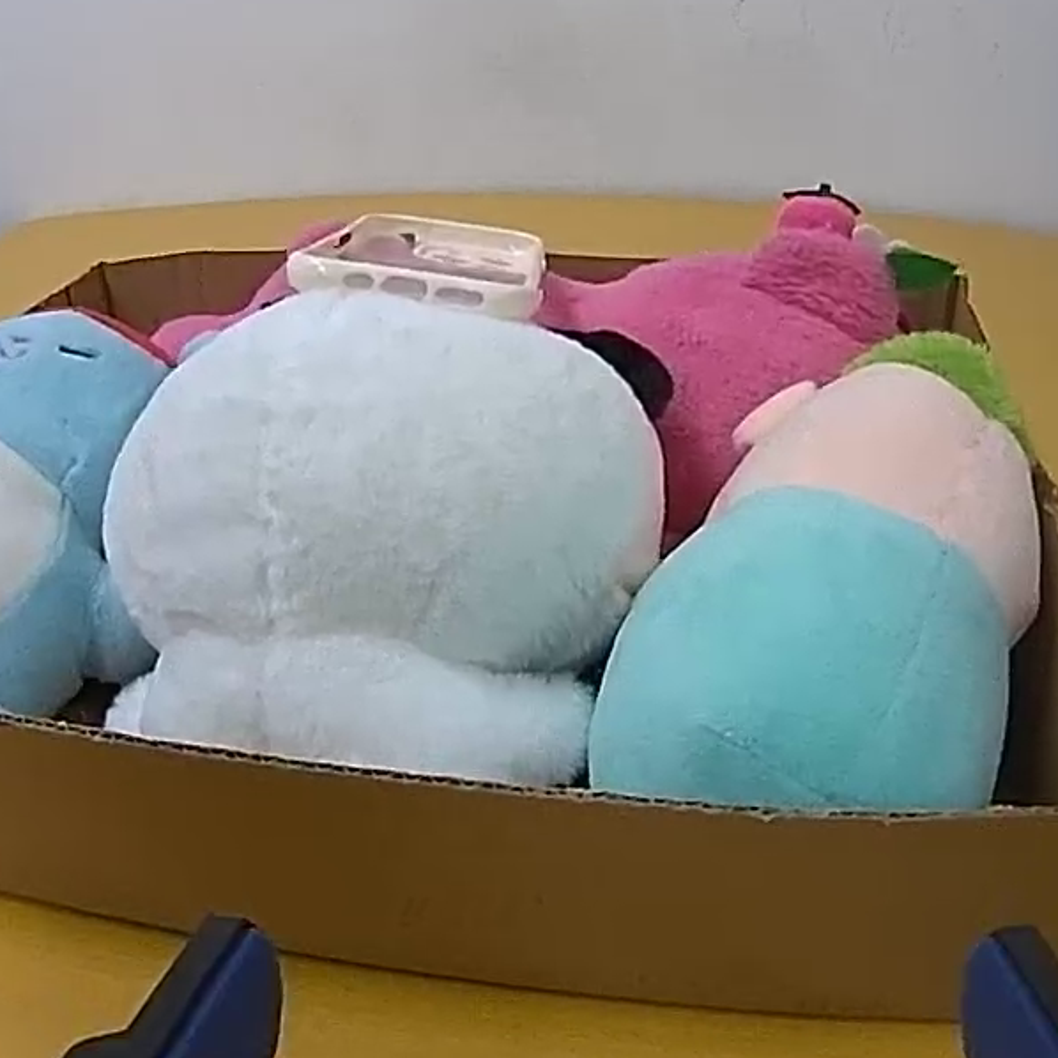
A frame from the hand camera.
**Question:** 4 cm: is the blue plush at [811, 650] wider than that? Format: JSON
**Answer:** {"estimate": true}

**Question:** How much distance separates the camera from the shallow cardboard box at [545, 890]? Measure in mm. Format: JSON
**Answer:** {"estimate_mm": 232}

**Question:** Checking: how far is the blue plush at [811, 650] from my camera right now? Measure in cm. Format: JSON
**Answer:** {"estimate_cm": 22.2}

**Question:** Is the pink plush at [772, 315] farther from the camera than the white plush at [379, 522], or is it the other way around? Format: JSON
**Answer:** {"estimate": "pink plush"}

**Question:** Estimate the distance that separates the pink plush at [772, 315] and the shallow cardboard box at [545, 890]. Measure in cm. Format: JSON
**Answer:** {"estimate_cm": 20.7}

